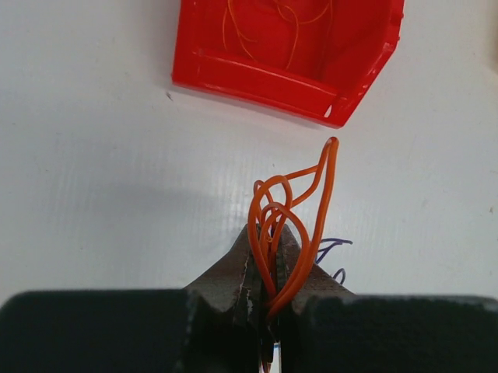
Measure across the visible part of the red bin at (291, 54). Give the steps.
Real size ~ 12.7 cm
Edge pixels: (173, 64), (384, 64)
Apparent size = 384 - 173 = 211 px
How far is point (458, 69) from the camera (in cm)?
30.5
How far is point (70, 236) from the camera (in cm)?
22.6
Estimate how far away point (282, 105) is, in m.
0.226
